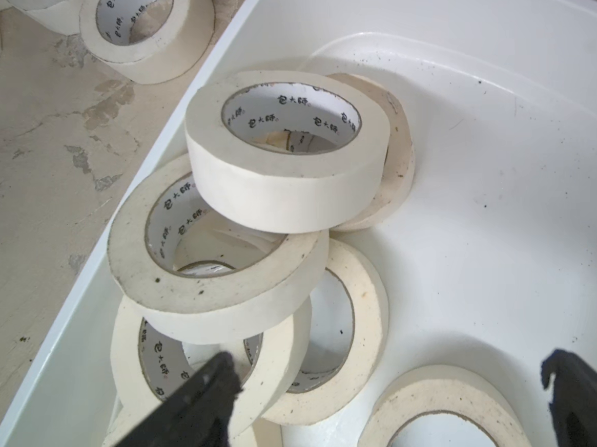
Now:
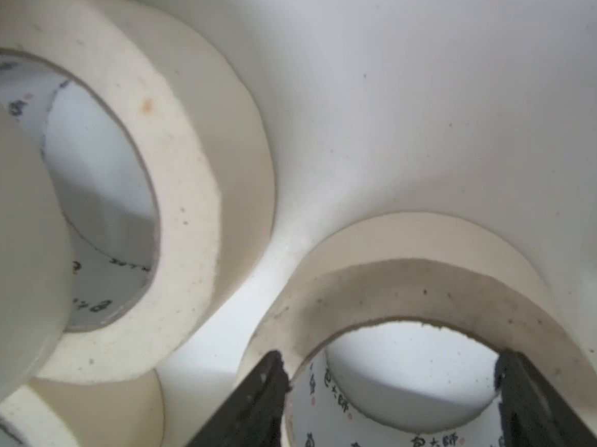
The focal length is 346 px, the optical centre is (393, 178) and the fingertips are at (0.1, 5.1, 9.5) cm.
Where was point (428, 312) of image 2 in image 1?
[461, 410]
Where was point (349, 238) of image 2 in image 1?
[425, 370]
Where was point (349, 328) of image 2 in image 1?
[426, 411]
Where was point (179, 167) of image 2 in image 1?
[369, 320]
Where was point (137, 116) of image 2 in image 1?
[358, 297]
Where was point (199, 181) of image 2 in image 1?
[375, 327]
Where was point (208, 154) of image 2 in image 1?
[380, 317]
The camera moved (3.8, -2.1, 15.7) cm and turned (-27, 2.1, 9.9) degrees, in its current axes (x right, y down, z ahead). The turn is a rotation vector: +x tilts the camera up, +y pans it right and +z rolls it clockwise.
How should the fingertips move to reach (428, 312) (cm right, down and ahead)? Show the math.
Same point in image 1: (461, 410)
Lens distortion: small, but non-square pixels can throw off triangulation
Estimated depth ≈ 9.4 cm
Right of the camera ≈ 0.9 cm
Down from the camera ≈ 3.4 cm
From the fingertips = (right, down, depth) - fingertips = (0.9, 3.4, 9.4) - (0.1, 5.1, 9.5) = (0.8, -1.7, -0.1) cm
Would closing now pinch that exact spot? maybe
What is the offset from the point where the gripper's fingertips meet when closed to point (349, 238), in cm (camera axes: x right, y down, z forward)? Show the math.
Same point in image 1: (425, 370)
Lens distortion: small
Corrected for the turn = (425, 370) rotated by (27, -2.1, -9.9) degrees = (424, 185)
Parallax in x = 424 - 349 = 75 px
Pixels from centre = 424 - 393 = 31 px
Depth = (focal length · move right - pixels from centre · move ahead) / parallax = (346 · 3.8 - 31 · 15.7) / 75 = (1314.8 - 486.7) / 75 = 828.1 / 75 = 11.0 cm
Right of the camera = (x - centre x) · depth / focal length = (349 - 393) · 11.0 / 346 = -1.4 cm
Down from the camera = (y - centre y) · depth / focal length = (238 - 178) · 11.0 / 346 = 1.9 cm
From the fingertips = (right, down, depth) - fingertips = (-1.4, 1.9, 11.0) - (0.1, 5.1, 9.5) = (-1.5, -3.2, 1.5) cm
Would closing now pinch that exact spot? no
